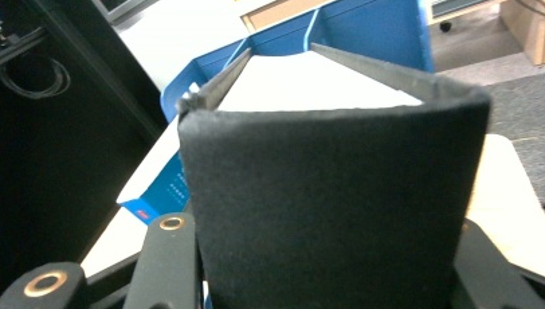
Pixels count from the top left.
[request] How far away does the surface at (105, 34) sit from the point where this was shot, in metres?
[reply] It's about 1.442 m away.
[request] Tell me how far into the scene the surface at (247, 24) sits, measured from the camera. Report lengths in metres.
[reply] Roughly 1.497 m.
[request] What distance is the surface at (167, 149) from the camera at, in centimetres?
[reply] Maybe 26.5 cm.
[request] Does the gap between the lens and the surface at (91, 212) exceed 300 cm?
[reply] no
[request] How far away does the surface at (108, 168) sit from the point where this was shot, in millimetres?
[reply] 1642 mm.
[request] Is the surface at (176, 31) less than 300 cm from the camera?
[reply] yes
